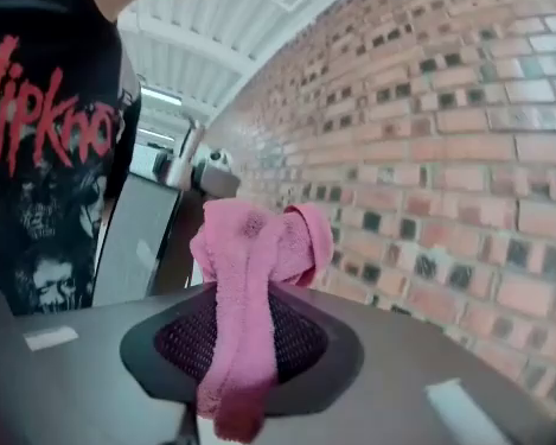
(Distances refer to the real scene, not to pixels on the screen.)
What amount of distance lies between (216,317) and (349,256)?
44.8cm

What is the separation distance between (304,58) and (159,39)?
2.162 m

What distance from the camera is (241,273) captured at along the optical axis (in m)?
0.099

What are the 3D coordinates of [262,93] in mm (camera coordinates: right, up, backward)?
(-100, 1061, -1231)

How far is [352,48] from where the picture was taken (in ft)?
1.708

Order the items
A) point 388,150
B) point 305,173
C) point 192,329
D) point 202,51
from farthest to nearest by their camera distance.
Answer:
point 202,51
point 305,173
point 388,150
point 192,329

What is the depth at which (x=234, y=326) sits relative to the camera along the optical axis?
8.9 centimetres

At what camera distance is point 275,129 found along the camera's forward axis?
3.071 ft

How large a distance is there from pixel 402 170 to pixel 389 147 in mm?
76

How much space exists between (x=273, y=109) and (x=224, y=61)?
1602mm

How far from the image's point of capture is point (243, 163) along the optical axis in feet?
4.043

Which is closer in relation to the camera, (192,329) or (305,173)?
(192,329)

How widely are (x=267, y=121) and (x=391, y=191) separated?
36.74 inches

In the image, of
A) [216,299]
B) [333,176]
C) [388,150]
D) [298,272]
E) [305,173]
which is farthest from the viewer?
[305,173]

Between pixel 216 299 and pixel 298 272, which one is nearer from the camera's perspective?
pixel 216 299

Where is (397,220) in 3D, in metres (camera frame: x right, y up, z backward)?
(0.279, -0.002, -0.388)

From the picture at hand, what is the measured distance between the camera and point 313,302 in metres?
0.086

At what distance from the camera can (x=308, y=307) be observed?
0.081 metres

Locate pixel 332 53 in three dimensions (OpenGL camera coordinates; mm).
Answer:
(294, 776, -616)

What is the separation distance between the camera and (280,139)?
876 millimetres

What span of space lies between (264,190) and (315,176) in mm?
341

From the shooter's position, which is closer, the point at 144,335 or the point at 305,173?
the point at 144,335

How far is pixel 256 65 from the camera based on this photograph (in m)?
1.509
